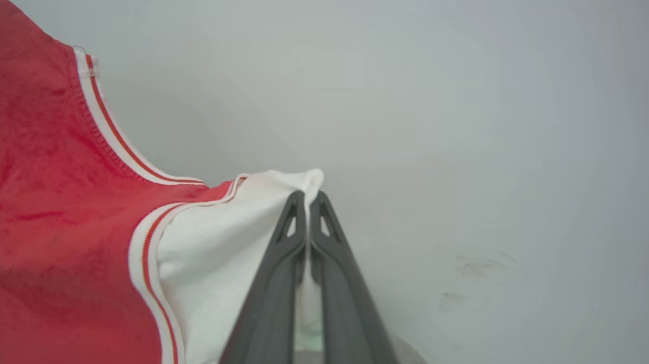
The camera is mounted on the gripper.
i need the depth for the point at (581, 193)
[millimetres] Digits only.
429

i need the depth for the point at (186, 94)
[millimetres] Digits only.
491

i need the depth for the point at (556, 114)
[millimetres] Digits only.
386

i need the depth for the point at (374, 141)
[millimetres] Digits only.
461

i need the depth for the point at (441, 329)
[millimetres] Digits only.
646

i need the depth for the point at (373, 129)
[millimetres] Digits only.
451

